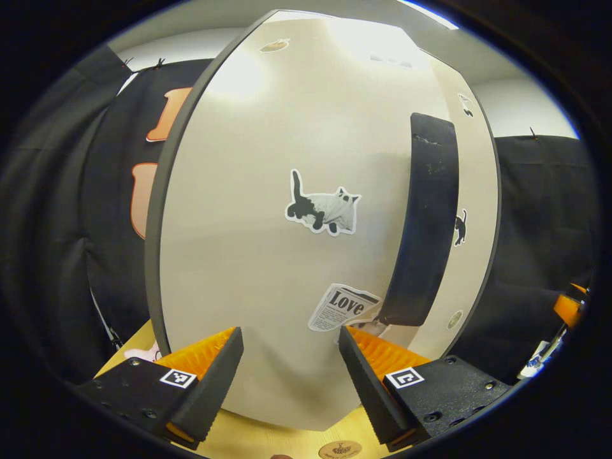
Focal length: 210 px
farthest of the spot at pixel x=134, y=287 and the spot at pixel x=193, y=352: The spot at pixel x=134, y=287.
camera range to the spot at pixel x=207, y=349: 9.5 centimetres.
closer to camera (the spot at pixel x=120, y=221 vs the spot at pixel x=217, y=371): The spot at pixel x=217, y=371.
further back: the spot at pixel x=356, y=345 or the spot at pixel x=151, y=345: The spot at pixel x=151, y=345.
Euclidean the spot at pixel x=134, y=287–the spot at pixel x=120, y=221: 27.8 centimetres.
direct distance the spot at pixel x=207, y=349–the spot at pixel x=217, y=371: 2.4 centimetres.
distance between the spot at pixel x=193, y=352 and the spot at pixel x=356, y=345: 10.3 centimetres.
